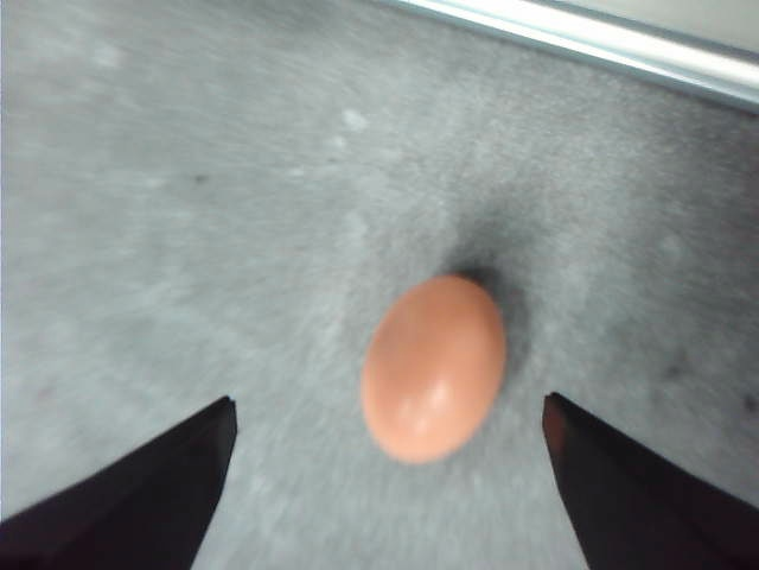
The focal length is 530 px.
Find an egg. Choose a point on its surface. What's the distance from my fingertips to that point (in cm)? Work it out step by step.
Where the fingertips would meet: at (393, 411), depth ≈ 12.3 cm
Egg: at (435, 369), depth ≈ 15.7 cm
Ahead = object depth - fingertip depth = 15.7 - 12.3 = 3.4 cm
Right of the fingertips ≈ 1.3 cm
Down from the fingertips ≈ -0.4 cm
Straight-line distance = sqrt(ahead^2 + right^2 + down^2) = sqrt(3.4^2 + 1.3^2 + (-0.4)^2) = 3.7 cm
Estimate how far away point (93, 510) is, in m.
0.076
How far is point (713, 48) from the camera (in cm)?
15.5
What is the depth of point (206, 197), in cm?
22.3
